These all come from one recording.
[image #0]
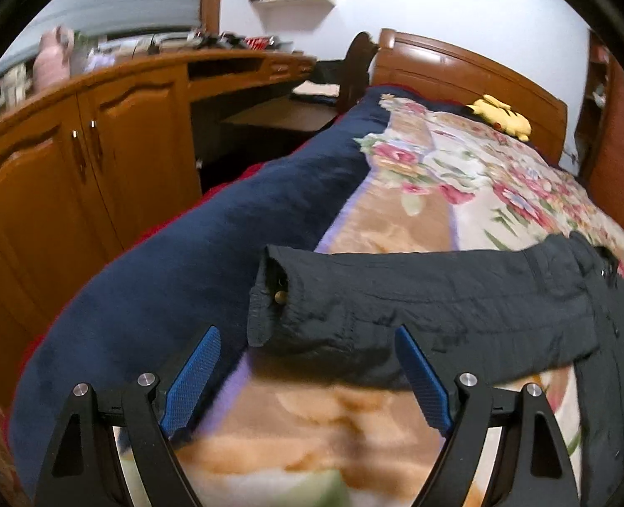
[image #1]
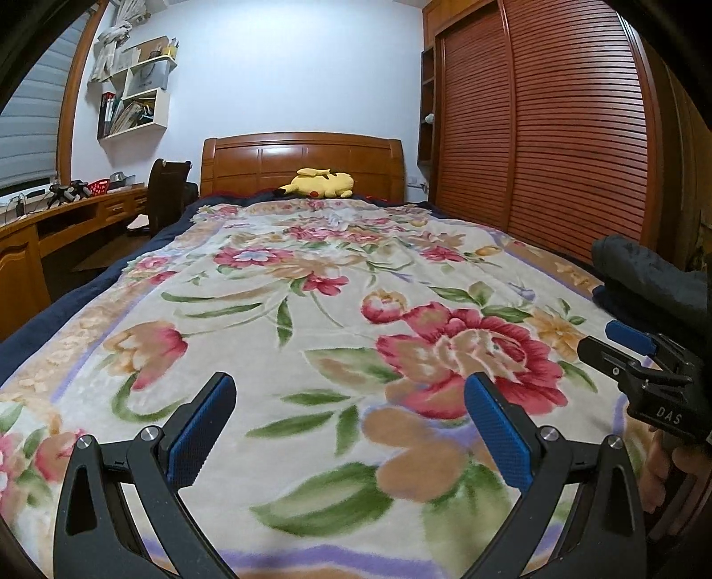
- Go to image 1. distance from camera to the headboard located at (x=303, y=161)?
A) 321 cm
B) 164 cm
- B
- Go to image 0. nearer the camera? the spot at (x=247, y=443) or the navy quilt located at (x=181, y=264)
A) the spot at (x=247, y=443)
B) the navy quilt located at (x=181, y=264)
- A
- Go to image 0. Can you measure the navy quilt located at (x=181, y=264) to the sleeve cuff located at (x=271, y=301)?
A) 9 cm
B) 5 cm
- A
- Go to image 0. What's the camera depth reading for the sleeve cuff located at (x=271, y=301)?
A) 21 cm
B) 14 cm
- B
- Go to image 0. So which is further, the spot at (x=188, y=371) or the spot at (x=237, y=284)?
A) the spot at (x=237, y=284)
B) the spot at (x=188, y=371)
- A
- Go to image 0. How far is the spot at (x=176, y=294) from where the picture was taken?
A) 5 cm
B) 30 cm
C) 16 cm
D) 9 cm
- C
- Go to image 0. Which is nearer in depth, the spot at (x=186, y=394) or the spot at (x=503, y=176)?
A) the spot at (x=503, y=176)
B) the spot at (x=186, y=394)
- B
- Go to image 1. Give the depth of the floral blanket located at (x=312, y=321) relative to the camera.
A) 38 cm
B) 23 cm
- A
